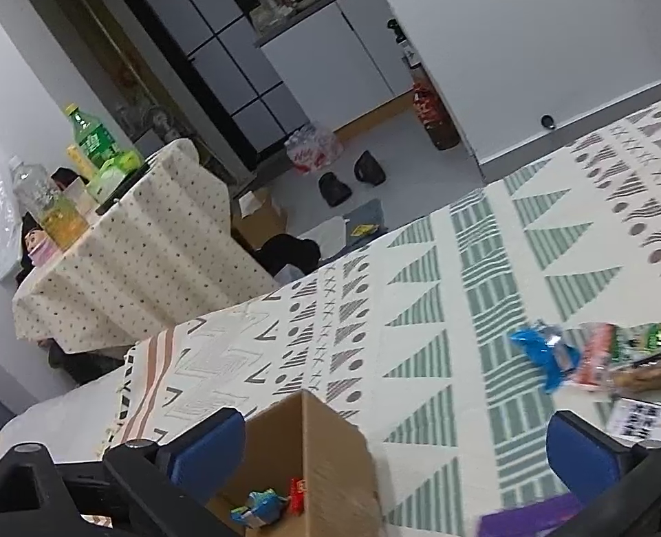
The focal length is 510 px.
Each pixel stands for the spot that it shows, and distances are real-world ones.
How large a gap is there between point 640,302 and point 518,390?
0.419ft

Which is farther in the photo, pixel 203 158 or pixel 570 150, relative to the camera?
pixel 203 158

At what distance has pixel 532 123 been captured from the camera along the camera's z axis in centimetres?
147.9

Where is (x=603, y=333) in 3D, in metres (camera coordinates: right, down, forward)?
(0.208, 0.049, 0.352)

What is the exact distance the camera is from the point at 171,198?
102.7cm

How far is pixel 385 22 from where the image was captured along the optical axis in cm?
241.6

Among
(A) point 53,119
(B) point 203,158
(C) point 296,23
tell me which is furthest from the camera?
(B) point 203,158

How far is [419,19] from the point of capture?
134.4 cm

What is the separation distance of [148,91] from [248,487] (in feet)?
10.582

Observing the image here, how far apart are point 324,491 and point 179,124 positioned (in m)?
3.248

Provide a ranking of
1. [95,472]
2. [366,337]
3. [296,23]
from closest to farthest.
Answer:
[95,472], [366,337], [296,23]

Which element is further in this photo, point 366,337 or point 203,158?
point 203,158

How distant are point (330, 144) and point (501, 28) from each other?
1.390 m

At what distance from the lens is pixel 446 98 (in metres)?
1.472

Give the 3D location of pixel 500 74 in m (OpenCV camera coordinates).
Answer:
(0.494, -0.589, 1.406)

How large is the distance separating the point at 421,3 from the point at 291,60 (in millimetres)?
1398

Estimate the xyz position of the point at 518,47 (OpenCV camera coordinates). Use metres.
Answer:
(0.534, -0.660, 1.345)

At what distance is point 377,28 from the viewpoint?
2440 mm

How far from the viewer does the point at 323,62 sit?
101.53 inches

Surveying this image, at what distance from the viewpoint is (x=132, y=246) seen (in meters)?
0.966

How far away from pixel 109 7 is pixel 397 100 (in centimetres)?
207.0

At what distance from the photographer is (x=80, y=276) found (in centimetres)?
93.0

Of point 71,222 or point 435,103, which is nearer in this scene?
point 71,222
